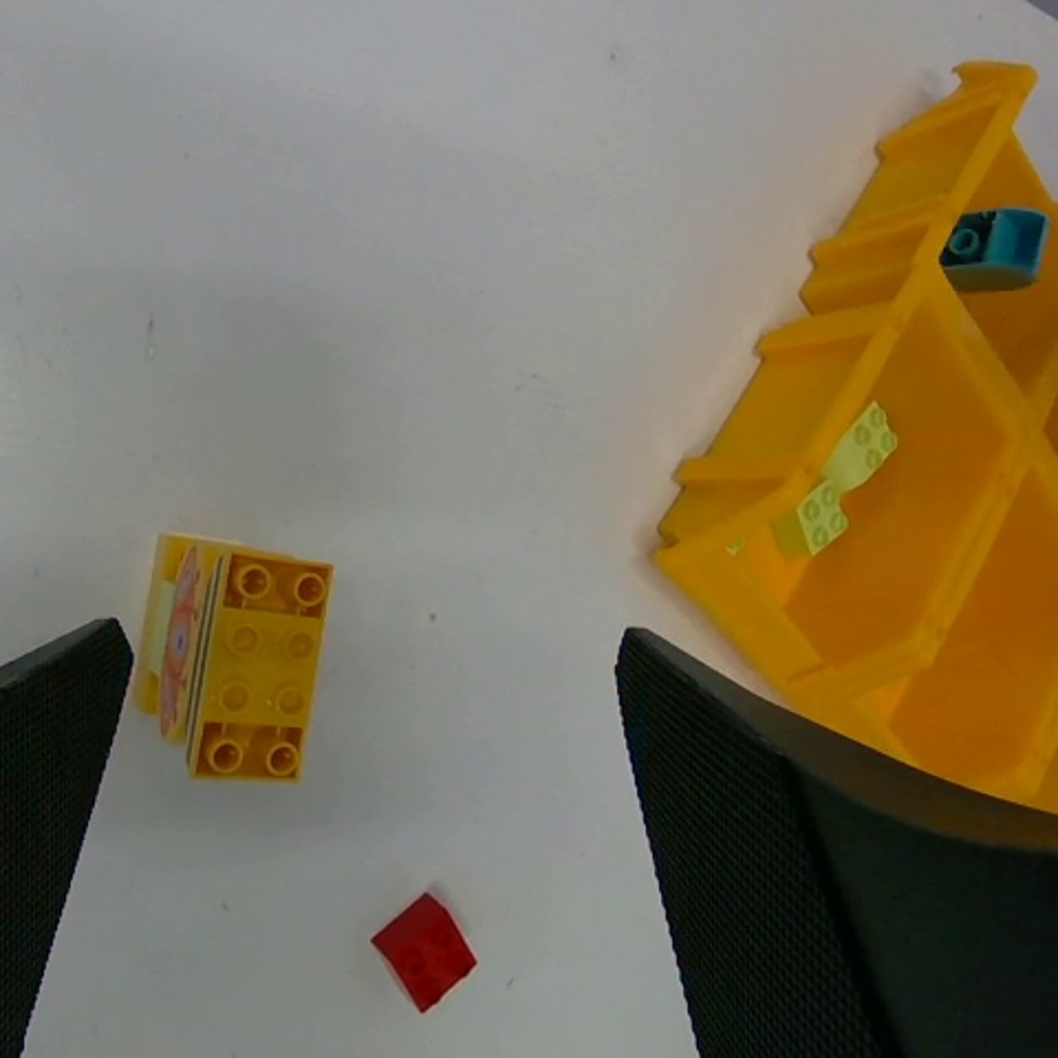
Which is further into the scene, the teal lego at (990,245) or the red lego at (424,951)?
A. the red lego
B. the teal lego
B
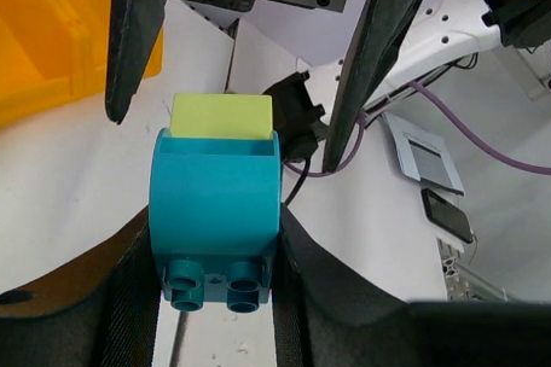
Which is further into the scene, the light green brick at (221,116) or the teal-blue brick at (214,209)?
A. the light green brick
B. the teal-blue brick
A
